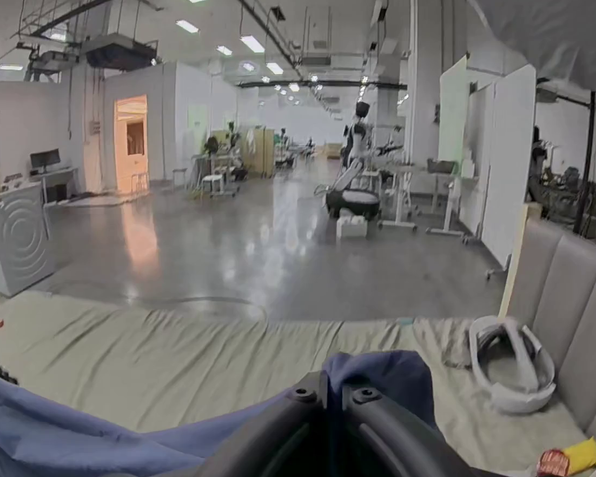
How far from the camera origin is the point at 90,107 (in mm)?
5760

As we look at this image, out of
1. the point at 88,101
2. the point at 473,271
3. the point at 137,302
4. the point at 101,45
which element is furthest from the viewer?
the point at 88,101

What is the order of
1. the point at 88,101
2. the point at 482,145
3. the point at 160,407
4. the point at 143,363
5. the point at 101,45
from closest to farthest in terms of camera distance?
the point at 160,407, the point at 143,363, the point at 482,145, the point at 101,45, the point at 88,101

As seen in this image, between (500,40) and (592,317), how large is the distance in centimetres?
78.9

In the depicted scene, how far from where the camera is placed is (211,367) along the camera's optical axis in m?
0.715

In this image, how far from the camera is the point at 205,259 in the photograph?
280.1 cm

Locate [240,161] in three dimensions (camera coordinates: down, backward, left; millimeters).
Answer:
(-1695, -6633, 1277)

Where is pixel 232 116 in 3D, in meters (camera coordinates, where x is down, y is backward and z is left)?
(-2.862, -6.823, 1.586)

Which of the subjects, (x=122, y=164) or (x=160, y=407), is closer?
(x=160, y=407)

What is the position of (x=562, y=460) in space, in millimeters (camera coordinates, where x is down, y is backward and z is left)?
(410, -315, -470)

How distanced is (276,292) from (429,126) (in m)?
4.304

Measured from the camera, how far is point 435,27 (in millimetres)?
4357

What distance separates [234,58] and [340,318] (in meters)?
7.037

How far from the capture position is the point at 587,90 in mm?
561

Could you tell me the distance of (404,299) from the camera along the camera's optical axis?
200.8 cm

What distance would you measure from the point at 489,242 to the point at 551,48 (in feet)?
8.286

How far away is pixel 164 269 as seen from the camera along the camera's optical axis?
259.3 cm

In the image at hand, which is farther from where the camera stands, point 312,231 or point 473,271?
point 312,231

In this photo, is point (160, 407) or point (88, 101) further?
point (88, 101)

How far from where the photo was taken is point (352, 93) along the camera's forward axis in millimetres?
6157

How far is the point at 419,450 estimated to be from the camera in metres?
0.056

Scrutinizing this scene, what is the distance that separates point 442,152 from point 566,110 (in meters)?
4.878
